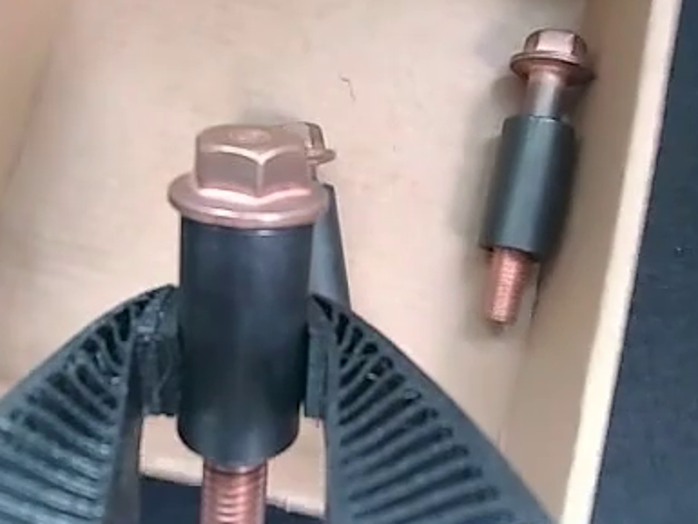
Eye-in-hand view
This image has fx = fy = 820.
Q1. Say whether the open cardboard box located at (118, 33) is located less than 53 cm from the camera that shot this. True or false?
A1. true

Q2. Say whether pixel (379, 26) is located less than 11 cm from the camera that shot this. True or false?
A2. false

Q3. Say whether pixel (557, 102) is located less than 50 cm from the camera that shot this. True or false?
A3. true

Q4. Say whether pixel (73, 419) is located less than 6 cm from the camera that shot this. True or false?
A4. false

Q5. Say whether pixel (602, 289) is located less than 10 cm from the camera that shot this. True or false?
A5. false

